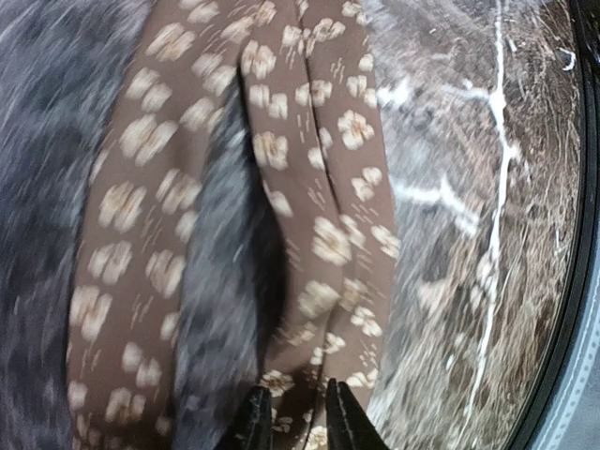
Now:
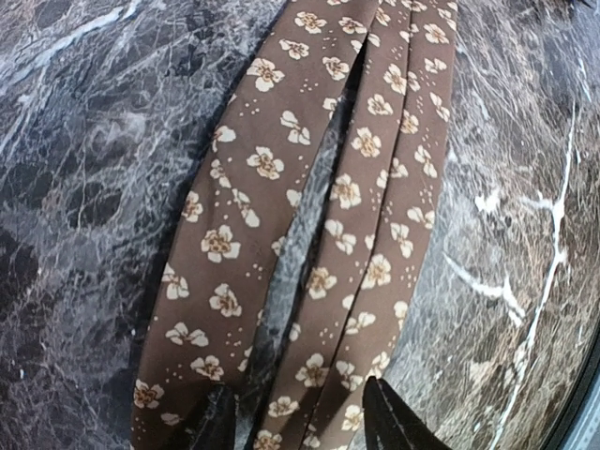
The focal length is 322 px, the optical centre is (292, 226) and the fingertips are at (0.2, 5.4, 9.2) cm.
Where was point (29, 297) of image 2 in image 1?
out of view
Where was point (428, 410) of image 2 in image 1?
[378, 347]
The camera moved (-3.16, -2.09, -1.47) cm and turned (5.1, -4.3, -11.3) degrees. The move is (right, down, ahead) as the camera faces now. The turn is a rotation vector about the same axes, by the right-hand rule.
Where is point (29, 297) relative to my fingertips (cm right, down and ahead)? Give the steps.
In image 1: out of view, so can't triangulate
Estimated depth ≈ 8.0 cm
Right of the camera ≈ -8.7 cm
Down from the camera ≈ 2.4 cm
Offset = (right, down, depth) - fingertips = (-8.7, 2.4, 8.0) - (0.2, 5.4, 9.2) = (-8.9, -3.0, -1.2) cm
Between the fingers? no
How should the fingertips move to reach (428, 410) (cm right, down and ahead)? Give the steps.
In image 1: (378, 347)
Lens distortion: too large to triangulate
Estimated depth ≈ 11.7 cm
Right of the camera ≈ 6.0 cm
Down from the camera ≈ 8.1 cm
Offset = (right, down, depth) - fingertips = (6.0, 8.1, 11.7) - (0.2, 5.4, 9.2) = (5.8, 2.7, 2.5) cm
Between the fingers? no
